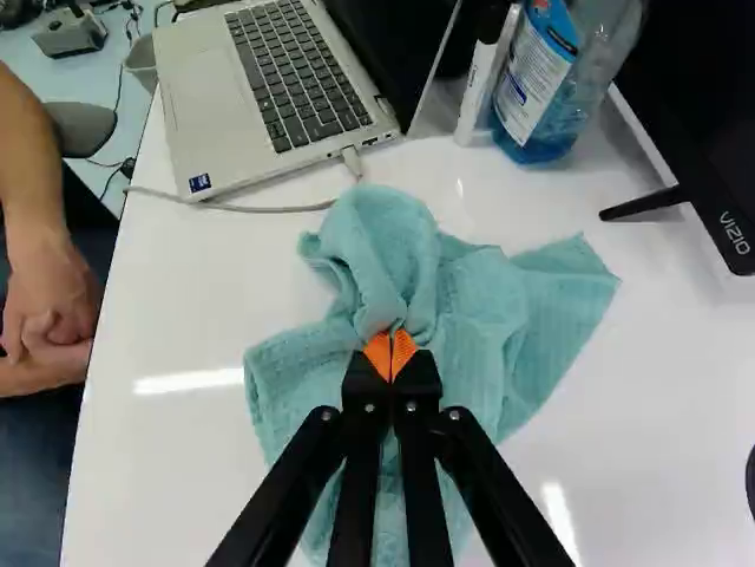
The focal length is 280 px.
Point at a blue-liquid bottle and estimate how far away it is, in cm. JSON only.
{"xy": [572, 44], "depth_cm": 18.9}
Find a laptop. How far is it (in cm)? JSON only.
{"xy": [274, 85], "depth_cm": 30.8}
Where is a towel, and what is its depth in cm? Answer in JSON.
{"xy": [504, 324], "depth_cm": 19.3}
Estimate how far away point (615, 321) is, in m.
0.226
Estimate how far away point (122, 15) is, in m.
1.818
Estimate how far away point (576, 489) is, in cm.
18.4
